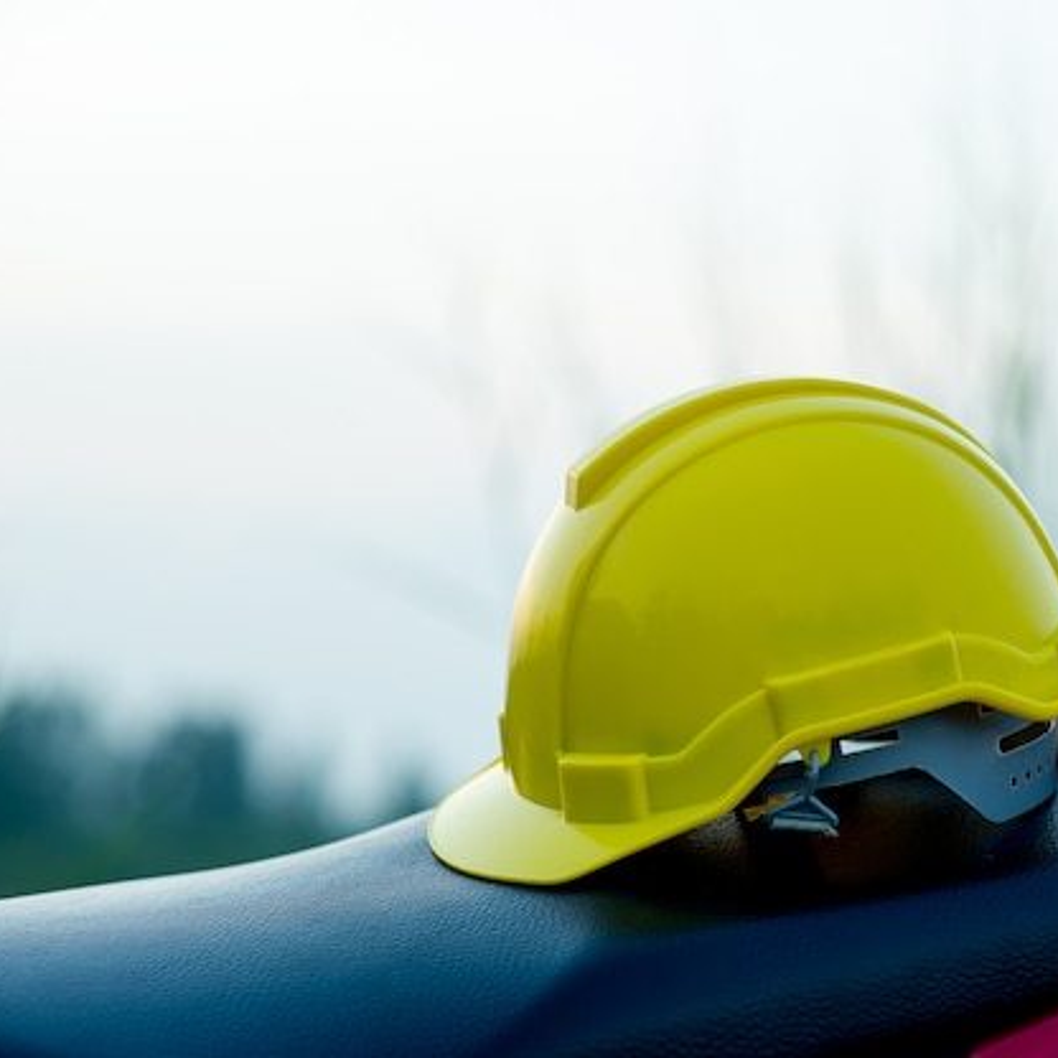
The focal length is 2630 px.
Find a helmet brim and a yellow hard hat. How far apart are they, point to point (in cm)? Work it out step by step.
Helmet brim: pixel (532, 835), depth ≈ 106.8 cm
Yellow hard hat: pixel (756, 619), depth ≈ 104.6 cm
Offset across the image ≈ 12.7 cm
Depth offset = 106.8 − 104.6 = 2.2 cm
Distance = √(offset across the image² + depth offset²) = √(12.7² + 2.2²) = 12.9 cm
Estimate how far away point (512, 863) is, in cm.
105.2
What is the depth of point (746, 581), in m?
1.050
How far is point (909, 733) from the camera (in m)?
1.076
